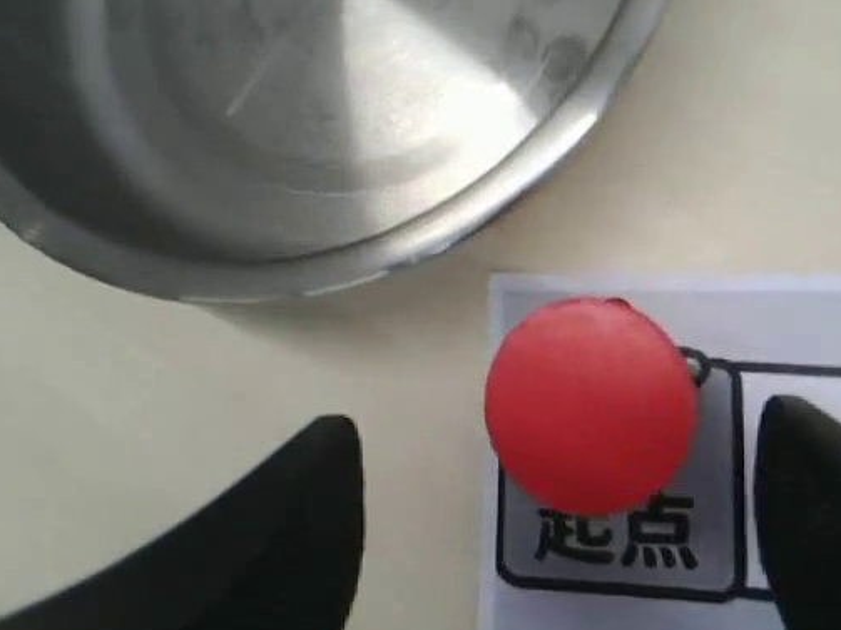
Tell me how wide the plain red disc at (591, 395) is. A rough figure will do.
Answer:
About 3 centimeters across.
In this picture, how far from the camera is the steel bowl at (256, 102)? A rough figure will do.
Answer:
The depth is 21 centimeters.
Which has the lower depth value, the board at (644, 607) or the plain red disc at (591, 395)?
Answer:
That's the plain red disc.
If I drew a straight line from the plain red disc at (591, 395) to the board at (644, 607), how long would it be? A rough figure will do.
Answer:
Roughly 7 centimeters.
